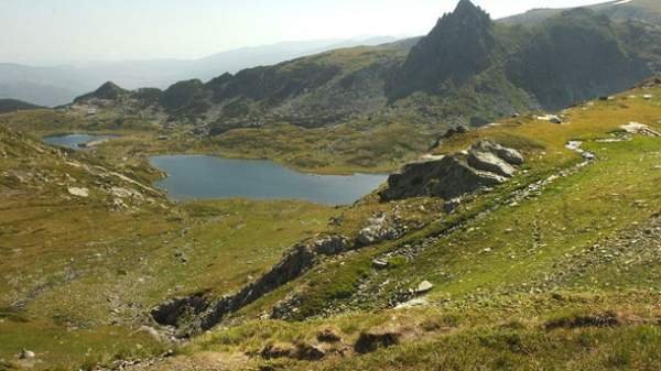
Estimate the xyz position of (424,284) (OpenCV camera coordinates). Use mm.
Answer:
(5676, 5975, 30562)

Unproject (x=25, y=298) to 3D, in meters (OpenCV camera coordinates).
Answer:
(-40.43, 15.06, 67.31)

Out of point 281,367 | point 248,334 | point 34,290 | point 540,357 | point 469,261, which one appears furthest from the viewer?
point 34,290

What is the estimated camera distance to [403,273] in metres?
34.0

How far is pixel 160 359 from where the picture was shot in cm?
2358

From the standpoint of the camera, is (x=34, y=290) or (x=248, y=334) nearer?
(x=248, y=334)

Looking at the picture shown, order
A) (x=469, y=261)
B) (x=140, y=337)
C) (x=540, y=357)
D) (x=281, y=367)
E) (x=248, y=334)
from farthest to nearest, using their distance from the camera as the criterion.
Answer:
(x=140, y=337) → (x=469, y=261) → (x=248, y=334) → (x=281, y=367) → (x=540, y=357)

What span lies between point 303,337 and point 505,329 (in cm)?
858

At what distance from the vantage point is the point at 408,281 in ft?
106

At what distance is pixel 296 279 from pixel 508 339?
25535mm

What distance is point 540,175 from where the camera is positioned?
141ft

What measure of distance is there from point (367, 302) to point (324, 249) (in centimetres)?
1192

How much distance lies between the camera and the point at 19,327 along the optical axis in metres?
49.5

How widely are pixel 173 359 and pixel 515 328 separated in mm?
14909

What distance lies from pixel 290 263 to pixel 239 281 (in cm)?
1858

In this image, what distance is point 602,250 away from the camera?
1054 inches

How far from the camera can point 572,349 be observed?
16281mm

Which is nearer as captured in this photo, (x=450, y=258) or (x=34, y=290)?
(x=450, y=258)

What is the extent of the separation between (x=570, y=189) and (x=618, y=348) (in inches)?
1009

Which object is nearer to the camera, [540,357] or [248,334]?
[540,357]

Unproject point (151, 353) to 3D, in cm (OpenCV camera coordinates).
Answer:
(-871, 820, 2467)

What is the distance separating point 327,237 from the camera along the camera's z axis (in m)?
44.7

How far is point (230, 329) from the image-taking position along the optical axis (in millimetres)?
25953
